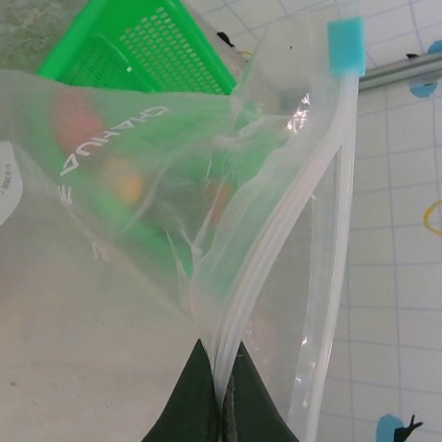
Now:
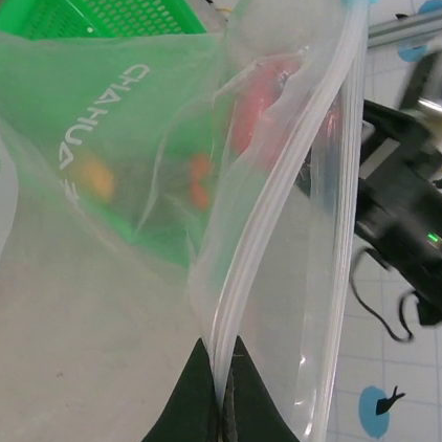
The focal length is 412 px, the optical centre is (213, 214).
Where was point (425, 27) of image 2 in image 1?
[435, 66]
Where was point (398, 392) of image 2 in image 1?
[415, 421]
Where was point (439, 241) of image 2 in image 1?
moved
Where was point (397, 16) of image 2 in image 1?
[408, 55]
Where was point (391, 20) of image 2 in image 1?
[402, 59]
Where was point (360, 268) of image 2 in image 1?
[376, 295]
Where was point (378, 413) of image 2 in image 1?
out of view
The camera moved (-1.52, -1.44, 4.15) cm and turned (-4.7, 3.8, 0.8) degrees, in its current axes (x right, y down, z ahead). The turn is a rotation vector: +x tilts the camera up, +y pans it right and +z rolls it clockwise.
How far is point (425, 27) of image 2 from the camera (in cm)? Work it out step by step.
Match in image 1: (435, 66)
Lens distortion: small
Corrected for the turn = (435, 66) rotated by (4.7, -3.8, -0.8) degrees = (405, 29)
Disparity in x = 405 - 425 = -20 px
Pixels from centre = 405 - 213 = 192 px
Depth = (focal length · move right - pixels from centre · move ahead) / disparity = (412 · (-1.52) - 192 · 4.15) / (-20) = (-626.24 - 796.8) / (-20) = -1423.04 / (-20) = 71.2 cm
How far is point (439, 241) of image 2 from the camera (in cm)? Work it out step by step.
Match in image 1: it moved, so can't triangulate
Estimated depth ≈ 24.6 cm
